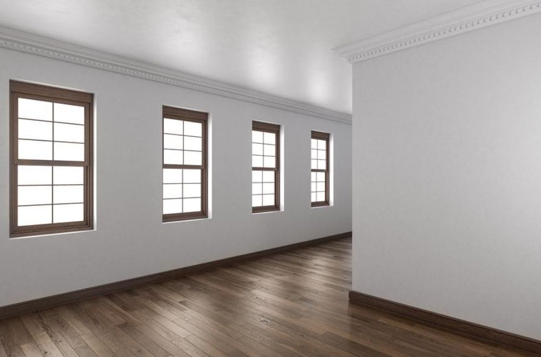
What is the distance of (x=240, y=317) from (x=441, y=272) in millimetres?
2049

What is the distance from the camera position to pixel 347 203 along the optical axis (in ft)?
26.9

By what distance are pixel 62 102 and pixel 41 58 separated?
51cm

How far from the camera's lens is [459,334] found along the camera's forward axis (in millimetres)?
3135

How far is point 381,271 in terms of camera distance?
378cm

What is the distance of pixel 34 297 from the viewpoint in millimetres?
3674

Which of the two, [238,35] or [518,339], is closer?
[518,339]

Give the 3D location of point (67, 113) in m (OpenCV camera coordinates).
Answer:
(-2.42, -0.77, 4.06)

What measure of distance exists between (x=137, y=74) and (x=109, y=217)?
1.89 metres

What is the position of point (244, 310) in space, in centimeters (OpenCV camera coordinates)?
(-28, 143, 369)

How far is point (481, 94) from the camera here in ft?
10.1

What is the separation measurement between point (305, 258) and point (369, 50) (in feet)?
12.1

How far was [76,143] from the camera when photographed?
13.5 ft

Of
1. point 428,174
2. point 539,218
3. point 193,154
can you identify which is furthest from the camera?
point 193,154

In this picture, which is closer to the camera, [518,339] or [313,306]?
[518,339]

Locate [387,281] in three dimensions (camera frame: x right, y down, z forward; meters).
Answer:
(1.28, 1.13, 3.73)

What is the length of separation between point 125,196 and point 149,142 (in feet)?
2.59

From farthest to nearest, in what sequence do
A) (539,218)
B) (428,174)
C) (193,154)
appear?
(193,154)
(428,174)
(539,218)

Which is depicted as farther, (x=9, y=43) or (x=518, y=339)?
(x=9, y=43)

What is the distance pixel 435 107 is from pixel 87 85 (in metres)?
3.92

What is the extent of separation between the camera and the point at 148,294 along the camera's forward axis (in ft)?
13.8

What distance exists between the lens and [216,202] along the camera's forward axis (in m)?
5.45

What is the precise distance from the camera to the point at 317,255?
6270 mm
